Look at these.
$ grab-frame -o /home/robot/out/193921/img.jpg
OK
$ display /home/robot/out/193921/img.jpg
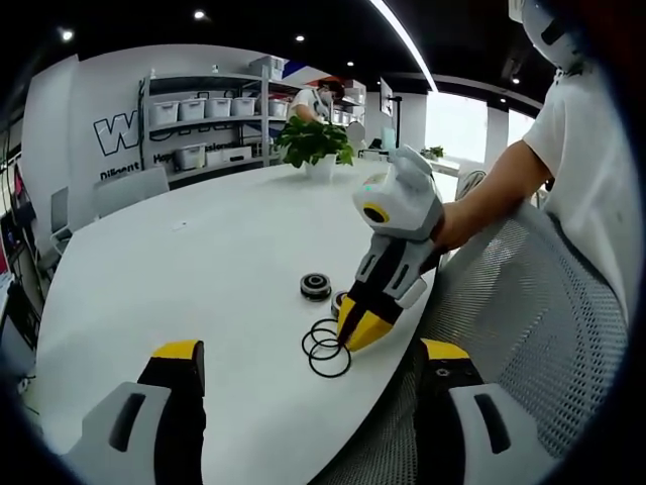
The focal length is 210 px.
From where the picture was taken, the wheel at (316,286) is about 29 centimetres away.
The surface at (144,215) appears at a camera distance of 60 centimetres.
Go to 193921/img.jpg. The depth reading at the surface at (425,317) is 27 centimetres.
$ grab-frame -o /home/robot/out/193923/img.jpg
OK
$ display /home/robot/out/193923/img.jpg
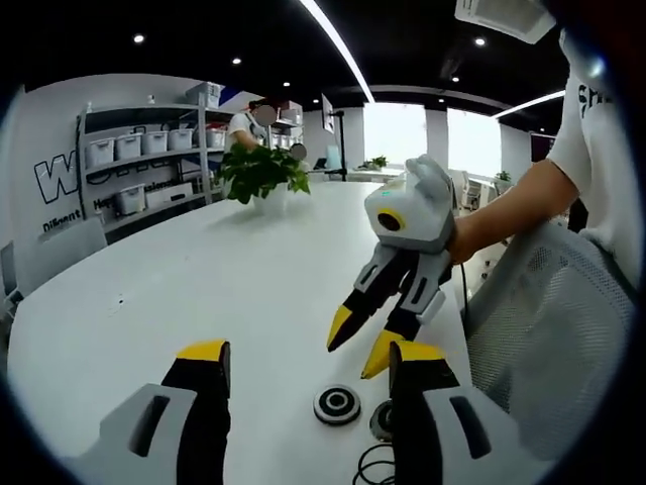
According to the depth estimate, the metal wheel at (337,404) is 15 centimetres from the camera.
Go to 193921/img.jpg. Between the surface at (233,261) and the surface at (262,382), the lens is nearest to the surface at (262,382).
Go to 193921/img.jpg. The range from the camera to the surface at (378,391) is 17 centimetres.
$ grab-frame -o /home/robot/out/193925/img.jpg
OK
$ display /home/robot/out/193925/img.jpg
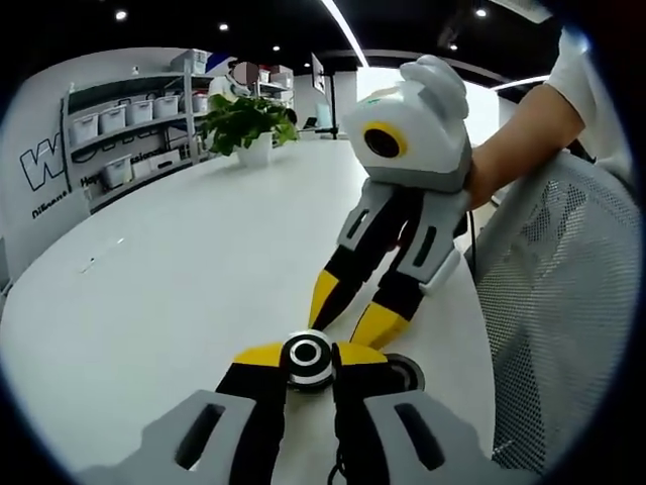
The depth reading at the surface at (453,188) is 11 centimetres.
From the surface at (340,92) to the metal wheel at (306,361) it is 596 centimetres.
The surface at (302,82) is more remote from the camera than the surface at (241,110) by 375 centimetres.
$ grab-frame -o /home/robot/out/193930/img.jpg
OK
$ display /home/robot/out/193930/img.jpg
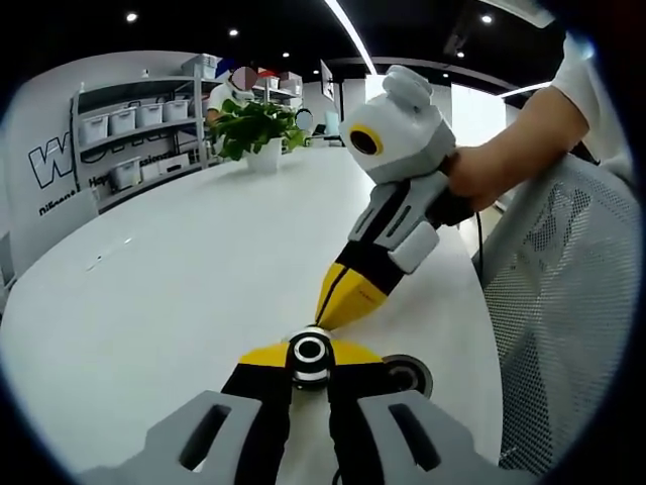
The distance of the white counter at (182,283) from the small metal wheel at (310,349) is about 17 centimetres.
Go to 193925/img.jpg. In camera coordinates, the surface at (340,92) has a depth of 446 centimetres.
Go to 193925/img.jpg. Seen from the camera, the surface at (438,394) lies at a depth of 10 centimetres.
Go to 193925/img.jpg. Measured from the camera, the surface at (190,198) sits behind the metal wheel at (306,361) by 35 centimetres.
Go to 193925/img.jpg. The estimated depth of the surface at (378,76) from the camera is 399 centimetres.
